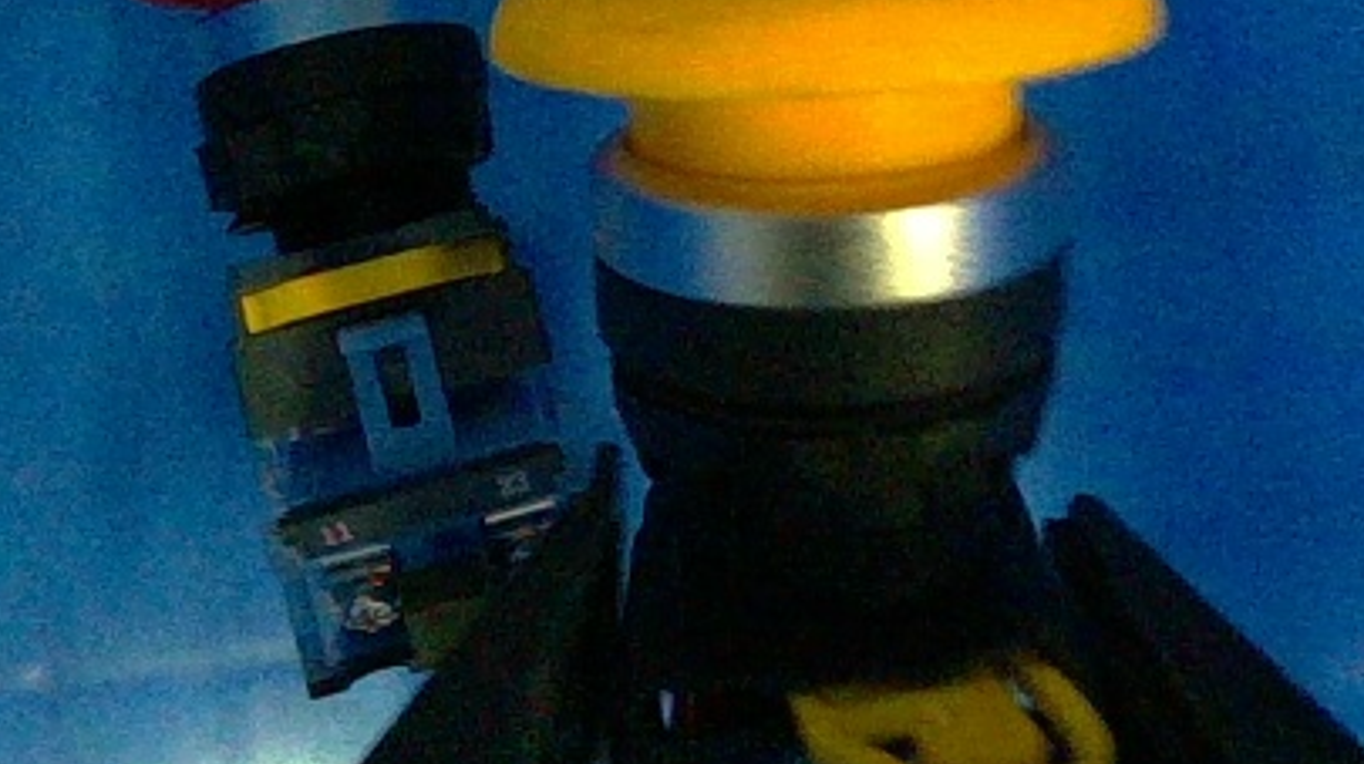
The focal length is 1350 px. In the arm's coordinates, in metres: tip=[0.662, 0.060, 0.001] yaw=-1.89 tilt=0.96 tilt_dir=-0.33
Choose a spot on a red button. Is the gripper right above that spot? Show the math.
Red button: at (338, 136)
Where the gripper would land: (830, 539)
Error right in the picture ≈ -0.048 m
Error up in the picture ≈ 0.044 m
Picture right, in the arm's axes = (cos(yaw), sin(yaw)) = (cos(-1.89), sin(-1.89)) = (-0.314, -0.949)
Picture up, in the arm's axes = (-sin(yaw), cos(yaw)) = (0.949, -0.314)
Move = error right × picture right + error up × picture up = -0.048 × (-0.314, -0.949) + 0.044 × (0.949, -0.314) = (0.057, 0.032) m
Target = tip + move = (0.662, 0.060) + (0.057, 0.032) = (0.719, 0.092) m
Length of the move = √(0.057² + 0.032²) = 0.065 m
Lined up (within 0.02 m)? 0.065 ≥ 0.02, so no
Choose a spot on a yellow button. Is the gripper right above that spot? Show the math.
Yellow button: at (826, 190)
Where the gripper would land: (830, 539)
Error right in the picture ≈ -0.003 m
Error up in the picture ≈ 0.013 m
Picture right, in the arm's axes = (cos(yaw), sin(yaw)) = (cos(-1.89), sin(-1.89)) = (-0.314, -0.949)
Picture up, in the arm's axes = (-sin(yaw), cos(yaw)) = (0.949, -0.314)
Move = error right × picture right + error up × picture up = -0.003 × (-0.314, -0.949) + 0.013 × (0.949, -0.314) = (0.013, -0.001) m
Target = tip + move = (0.662, 0.060) + (0.013, -0.001) = (0.675, 0.059) m
Length of the move = √(0.013² + (-0.001)²) = 0.013 m
Lined up (within 0.02 m)? 0.013 < 0.02, so yes
